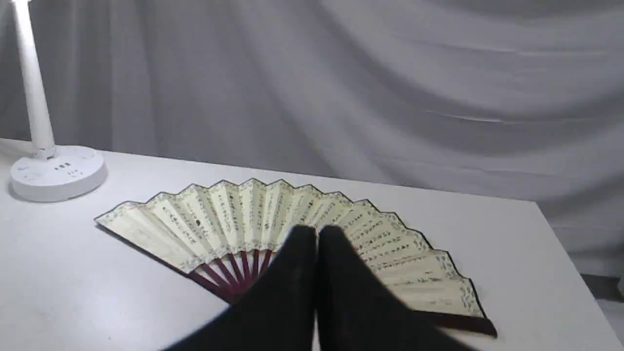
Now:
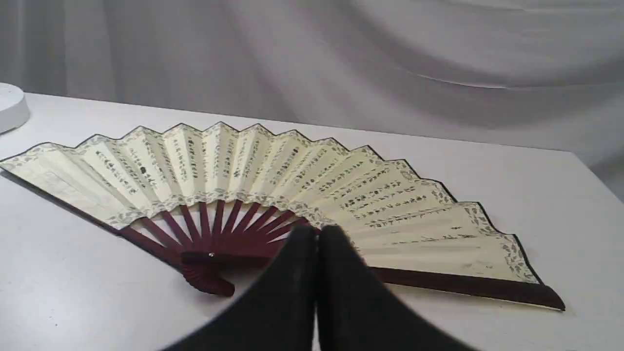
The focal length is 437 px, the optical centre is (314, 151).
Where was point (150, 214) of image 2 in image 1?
[207, 261]
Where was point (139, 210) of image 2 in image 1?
[199, 258]
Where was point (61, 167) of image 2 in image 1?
[140, 222]
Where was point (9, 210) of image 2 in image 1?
[109, 258]
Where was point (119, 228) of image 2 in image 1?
[187, 272]
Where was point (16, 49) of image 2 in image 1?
[69, 89]
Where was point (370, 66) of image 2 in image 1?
[378, 101]
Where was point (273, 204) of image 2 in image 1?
hidden
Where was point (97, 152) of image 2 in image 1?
[163, 208]
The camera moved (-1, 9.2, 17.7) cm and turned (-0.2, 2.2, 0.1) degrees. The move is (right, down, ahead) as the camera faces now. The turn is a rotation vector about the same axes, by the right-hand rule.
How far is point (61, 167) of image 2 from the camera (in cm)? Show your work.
In image 1: (140, 222)
Lens distortion: small
With the camera's turn undone = (140, 222) rotated by (0.2, -2.2, -0.1) degrees = (120, 222)
Disparity in x = 120 - 61 = 59 px
Pixels from centre = 120 - 314 = -194 px
Depth = (focal length * move right - pixels from centre * move ahead) / disparity = (437 * (-1) - (-194) * 17.7) / 59 = (-437 - (-3433.8)) / 59 = 2996.8 / 59 = 50.8 cm
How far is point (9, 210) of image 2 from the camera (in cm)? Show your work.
In image 1: (109, 258)
Lens distortion: small
With the camera's turn undone = (109, 258) rotated by (0.2, -2.2, -0.1) degrees = (89, 259)
Disparity in x = 89 - 9 = 80 px
Pixels from centre = 89 - 314 = -225 px
Depth = (focal length * move right - pixels from centre * move ahead) / disparity = (437 * (-1) - (-225) * 17.7) / 80 = (-437 - (-3982.5)) / 80 = 3545.5 / 80 = 44.3 cm
